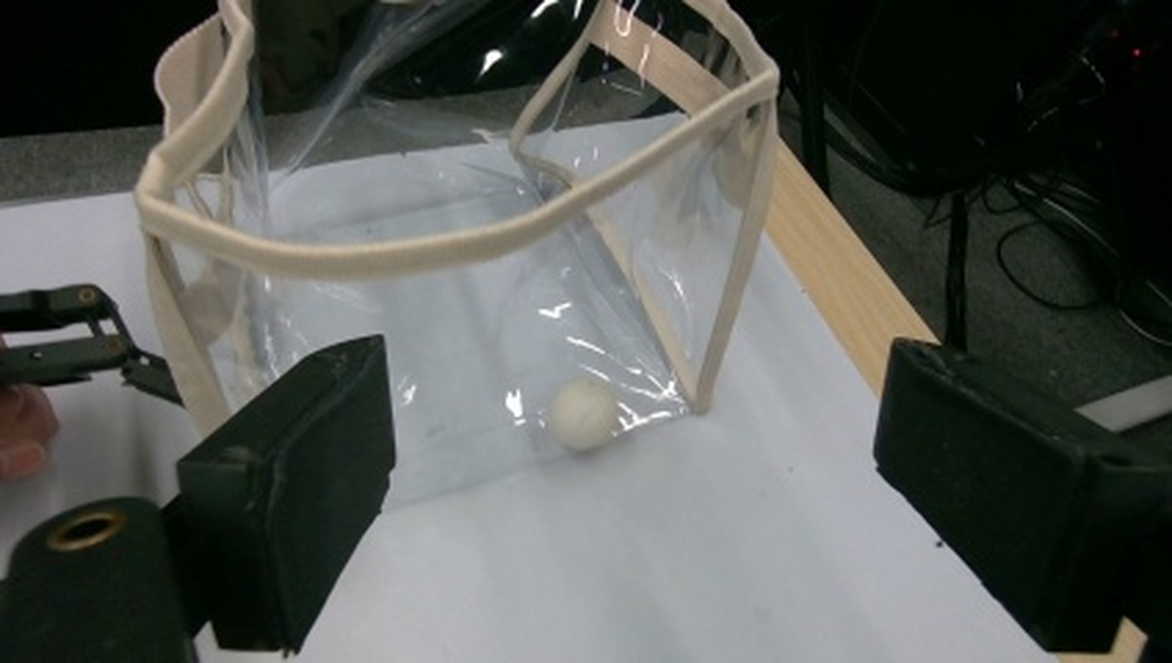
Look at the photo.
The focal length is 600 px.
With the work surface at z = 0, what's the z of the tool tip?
230 millimetres
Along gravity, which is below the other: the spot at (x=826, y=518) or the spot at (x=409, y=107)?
the spot at (x=826, y=518)
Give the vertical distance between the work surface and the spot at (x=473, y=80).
90 millimetres
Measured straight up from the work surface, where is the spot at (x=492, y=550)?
0 millimetres
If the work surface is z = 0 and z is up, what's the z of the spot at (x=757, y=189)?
157 millimetres
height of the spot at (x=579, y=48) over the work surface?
110 millimetres
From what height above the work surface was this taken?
326 millimetres
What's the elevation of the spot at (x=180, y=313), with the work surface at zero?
175 millimetres
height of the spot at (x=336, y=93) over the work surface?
115 millimetres
